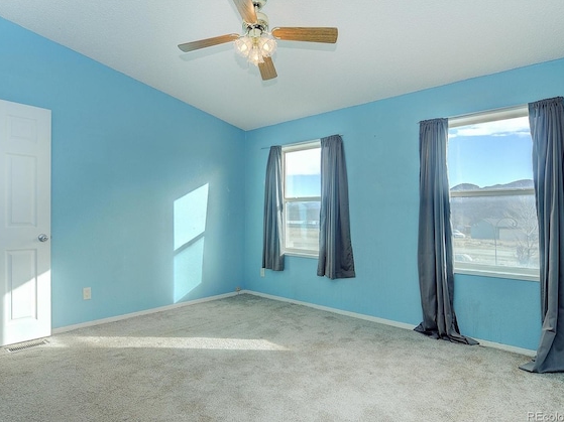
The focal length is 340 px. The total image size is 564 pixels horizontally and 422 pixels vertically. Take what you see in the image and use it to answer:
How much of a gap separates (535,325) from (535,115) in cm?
176

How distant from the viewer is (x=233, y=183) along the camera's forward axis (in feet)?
16.8

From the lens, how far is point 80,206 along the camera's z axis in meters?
3.49

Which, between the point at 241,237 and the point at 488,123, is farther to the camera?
the point at 241,237

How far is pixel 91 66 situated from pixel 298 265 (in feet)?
11.0

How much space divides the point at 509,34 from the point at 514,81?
0.59 metres

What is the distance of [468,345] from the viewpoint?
3.14 meters

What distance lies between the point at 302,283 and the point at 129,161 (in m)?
2.62

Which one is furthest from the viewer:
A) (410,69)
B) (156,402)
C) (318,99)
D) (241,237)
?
(241,237)

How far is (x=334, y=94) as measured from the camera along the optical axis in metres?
3.83

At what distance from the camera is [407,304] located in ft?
11.9

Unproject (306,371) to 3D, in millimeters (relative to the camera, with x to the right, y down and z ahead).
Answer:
(178, 1199, 2575)

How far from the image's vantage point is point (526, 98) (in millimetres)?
3018

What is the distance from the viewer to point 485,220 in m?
3.26

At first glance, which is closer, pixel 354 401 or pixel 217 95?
pixel 354 401

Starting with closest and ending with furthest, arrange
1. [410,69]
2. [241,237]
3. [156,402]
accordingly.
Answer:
[156,402], [410,69], [241,237]

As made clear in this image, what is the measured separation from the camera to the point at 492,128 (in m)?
3.25

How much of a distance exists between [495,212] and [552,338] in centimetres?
110

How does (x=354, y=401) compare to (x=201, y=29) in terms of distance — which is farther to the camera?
(x=201, y=29)

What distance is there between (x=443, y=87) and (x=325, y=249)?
2.14 metres

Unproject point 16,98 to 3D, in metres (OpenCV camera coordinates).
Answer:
(-2.47, -1.05, 3.10)

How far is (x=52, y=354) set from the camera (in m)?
2.79

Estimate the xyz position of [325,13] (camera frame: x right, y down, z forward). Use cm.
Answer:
(32, -147, 257)
